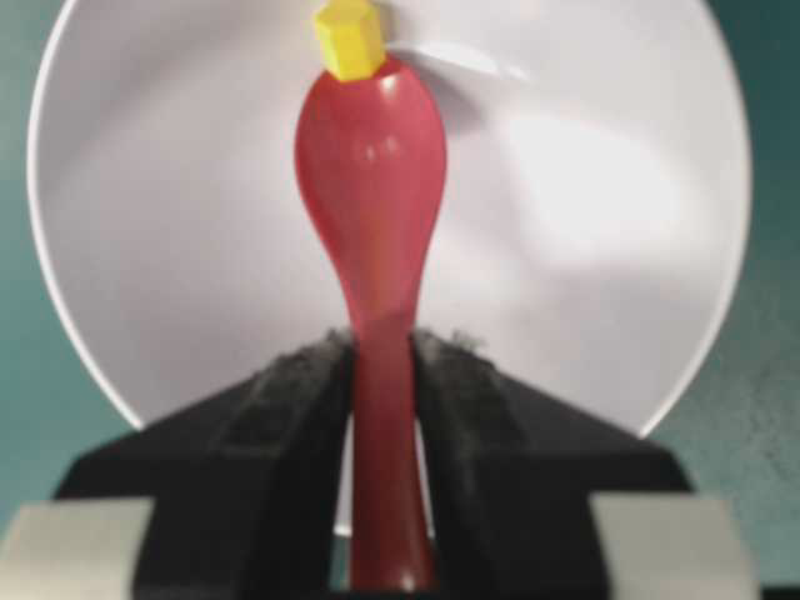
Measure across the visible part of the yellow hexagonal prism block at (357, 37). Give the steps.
True size ≈ 1.4 cm
Edges: (320, 44), (380, 33)
Size in pixels = √((380 - 320)² + (44 - 33)²) = 61 px
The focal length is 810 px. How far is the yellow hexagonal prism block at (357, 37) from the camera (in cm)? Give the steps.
Distance = focal length · true size / size in pixels = 810 · 1.4 / 61 = 18.6 cm
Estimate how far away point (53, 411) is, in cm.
28.5
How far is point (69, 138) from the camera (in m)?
0.186
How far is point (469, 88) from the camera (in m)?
0.218
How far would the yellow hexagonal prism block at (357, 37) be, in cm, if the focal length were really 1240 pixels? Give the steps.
Distance = focal length · true size / size in pixels = 1240 · 1.4 / 61 = 28.5 cm
